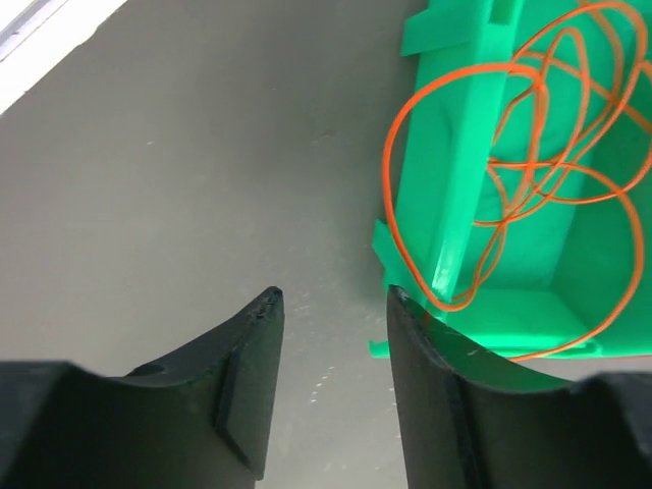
Q: Give the horizontal offset in the image from the fingertips to the green plastic bin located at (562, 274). Give it in centimeters. Number only. Count right as positive.
A: +12.7
Q: What's the camera depth reading for the green plastic bin? Give it in centimeters. Number only.
A: 21.9
